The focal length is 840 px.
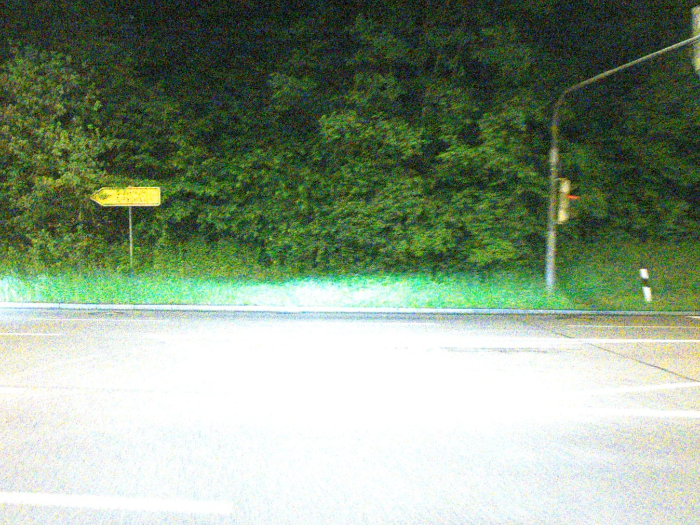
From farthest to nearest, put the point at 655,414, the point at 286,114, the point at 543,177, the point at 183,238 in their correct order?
the point at 286,114
the point at 183,238
the point at 543,177
the point at 655,414

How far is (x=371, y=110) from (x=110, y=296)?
29.2 ft

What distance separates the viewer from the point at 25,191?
78.6ft

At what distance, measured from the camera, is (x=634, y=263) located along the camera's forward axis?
2556cm

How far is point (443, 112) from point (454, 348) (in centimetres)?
1133

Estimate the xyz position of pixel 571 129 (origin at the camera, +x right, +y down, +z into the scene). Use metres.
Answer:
(7.45, -4.26, 28.36)

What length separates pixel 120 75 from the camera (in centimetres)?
2439

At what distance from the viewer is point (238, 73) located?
26.5m

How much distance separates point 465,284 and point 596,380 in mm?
12665

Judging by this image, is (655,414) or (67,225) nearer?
(655,414)

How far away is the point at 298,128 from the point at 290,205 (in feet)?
9.79

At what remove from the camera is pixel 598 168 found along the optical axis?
25902mm

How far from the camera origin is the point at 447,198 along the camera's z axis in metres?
24.0

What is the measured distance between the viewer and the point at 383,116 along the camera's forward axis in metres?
24.7

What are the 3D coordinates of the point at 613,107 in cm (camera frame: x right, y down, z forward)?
(887, -499, 2854)

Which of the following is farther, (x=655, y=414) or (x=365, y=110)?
(x=365, y=110)

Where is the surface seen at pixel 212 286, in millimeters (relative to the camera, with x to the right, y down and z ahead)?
(-3691, 608, 22462)

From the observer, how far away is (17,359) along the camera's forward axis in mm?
12040

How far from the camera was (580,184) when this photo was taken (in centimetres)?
2629

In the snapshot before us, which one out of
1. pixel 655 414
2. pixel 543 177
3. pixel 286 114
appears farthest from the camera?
pixel 286 114

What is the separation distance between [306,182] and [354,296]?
347cm

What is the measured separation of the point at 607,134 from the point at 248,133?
1188 centimetres
